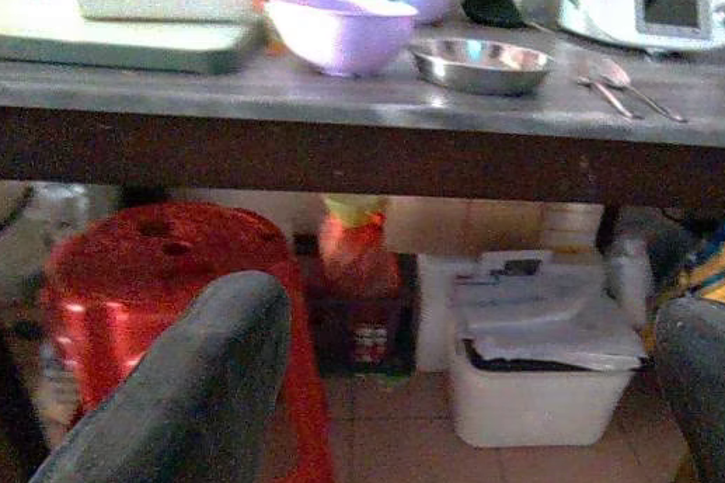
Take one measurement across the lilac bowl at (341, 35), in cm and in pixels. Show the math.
Physical size: about 12.6 cm
Edges: (279, 35), (410, 35)
Size in the image = 410 - 279 = 131 px
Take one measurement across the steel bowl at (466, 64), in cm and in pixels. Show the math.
Physical size: about 13.0 cm
Edges: (415, 59), (546, 74)
Size in the image = sqrt((546 - 415)^2 + (74 - 59)^2) = 132 px
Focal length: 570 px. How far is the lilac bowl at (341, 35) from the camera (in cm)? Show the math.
Distance = focal length * physical size / size in the image = 570 * 12.6 / 131 = 54.8 cm
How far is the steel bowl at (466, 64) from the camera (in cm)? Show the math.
Distance = focal length * physical size / size in the image = 570 * 13.0 / 132 = 56.1 cm
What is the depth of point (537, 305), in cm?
105.6
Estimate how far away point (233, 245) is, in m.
0.79
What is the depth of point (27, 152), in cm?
50.0
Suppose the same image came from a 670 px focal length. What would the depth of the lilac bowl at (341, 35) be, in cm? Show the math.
Distance = focal length * physical size / size in the image = 670 * 12.6 / 131 = 64.4 cm
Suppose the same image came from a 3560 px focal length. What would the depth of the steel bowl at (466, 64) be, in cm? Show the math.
Distance = focal length * physical size / size in the image = 3560 * 13.0 / 132 = 350.6 cm
